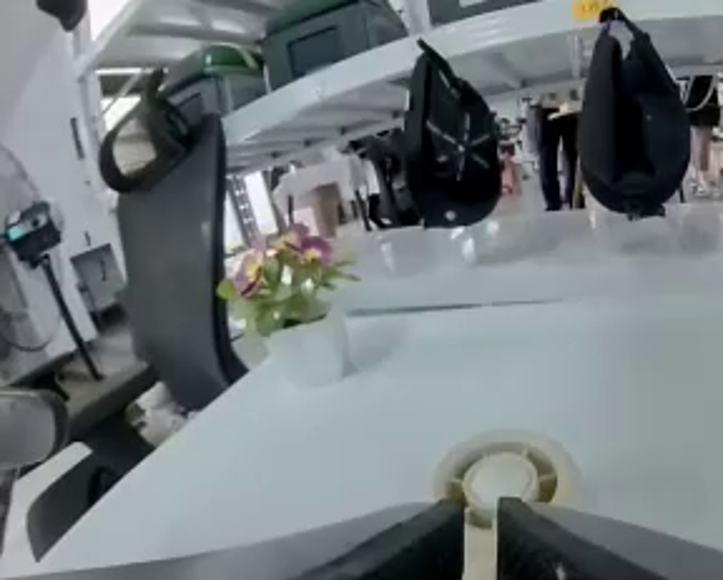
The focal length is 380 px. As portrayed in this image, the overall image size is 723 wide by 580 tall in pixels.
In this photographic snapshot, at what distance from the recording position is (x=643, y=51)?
345 millimetres

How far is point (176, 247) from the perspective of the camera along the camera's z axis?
0.74 m

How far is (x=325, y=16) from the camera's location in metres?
0.72

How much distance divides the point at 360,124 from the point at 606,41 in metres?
0.96

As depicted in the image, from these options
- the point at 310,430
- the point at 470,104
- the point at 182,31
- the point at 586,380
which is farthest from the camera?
the point at 182,31

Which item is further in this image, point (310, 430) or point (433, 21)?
point (433, 21)

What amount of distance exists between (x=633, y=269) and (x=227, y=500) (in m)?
0.59

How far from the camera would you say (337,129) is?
1293 millimetres

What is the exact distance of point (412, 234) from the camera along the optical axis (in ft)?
3.73

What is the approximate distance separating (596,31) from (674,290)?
0.38 m

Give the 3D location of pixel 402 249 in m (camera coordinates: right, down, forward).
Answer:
(0.102, -0.103, 0.967)

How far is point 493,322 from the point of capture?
1.274ft

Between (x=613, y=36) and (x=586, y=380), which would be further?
(x=613, y=36)

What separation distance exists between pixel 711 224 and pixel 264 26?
3.569ft

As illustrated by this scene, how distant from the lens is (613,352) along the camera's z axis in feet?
0.87

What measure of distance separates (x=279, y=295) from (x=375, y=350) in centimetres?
13.0

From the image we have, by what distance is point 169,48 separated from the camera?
1.16 m

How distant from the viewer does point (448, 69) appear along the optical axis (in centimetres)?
49.9

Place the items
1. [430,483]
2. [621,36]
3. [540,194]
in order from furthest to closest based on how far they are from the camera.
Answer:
[540,194]
[621,36]
[430,483]

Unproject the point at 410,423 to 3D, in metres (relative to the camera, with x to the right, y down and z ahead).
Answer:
(0.034, 0.101, 0.277)

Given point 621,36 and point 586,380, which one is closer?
point 586,380

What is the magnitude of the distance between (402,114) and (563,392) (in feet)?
3.71

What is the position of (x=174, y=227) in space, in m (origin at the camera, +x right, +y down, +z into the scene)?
(-0.362, -0.121, 0.741)
